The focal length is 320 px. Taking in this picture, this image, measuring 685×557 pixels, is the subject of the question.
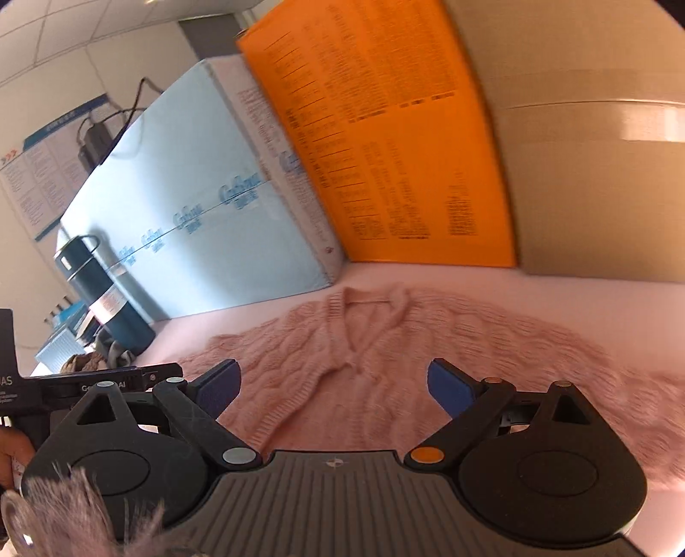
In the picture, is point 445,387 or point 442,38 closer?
point 445,387

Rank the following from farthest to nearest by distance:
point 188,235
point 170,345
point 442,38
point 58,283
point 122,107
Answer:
point 122,107 > point 58,283 > point 170,345 > point 188,235 > point 442,38

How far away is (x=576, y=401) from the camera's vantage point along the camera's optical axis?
0.06 m

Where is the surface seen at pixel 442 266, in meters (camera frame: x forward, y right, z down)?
(0.285, 0.104, -0.016)

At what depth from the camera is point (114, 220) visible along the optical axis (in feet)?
1.31

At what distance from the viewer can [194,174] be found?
1.024ft

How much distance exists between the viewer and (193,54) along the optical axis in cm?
267.1

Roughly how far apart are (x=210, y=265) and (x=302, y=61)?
0.27 meters

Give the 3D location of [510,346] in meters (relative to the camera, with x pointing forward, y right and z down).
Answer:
(0.185, 0.119, 0.041)

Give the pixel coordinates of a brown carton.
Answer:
(600,172)

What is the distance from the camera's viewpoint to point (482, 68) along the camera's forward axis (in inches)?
5.95

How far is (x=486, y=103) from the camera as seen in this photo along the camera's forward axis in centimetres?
17.2

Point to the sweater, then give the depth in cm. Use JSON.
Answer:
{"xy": [385, 343], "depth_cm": 22.9}

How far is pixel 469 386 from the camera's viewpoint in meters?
0.09

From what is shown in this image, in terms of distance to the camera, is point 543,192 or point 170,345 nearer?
point 543,192

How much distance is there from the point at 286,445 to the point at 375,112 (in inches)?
10.38

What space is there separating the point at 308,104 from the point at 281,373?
0.24m

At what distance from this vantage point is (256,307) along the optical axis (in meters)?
0.39

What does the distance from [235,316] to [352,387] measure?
0.23 meters
